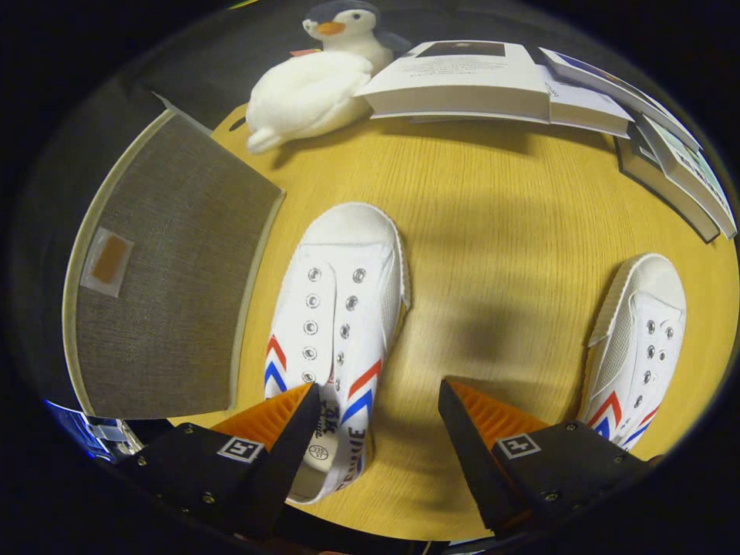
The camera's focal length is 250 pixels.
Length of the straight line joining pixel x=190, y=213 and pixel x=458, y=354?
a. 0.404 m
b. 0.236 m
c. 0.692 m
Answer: b. 0.236 m
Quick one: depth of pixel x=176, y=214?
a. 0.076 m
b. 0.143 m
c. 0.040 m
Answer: b. 0.143 m
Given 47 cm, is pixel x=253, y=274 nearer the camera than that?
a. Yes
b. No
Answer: a. Yes
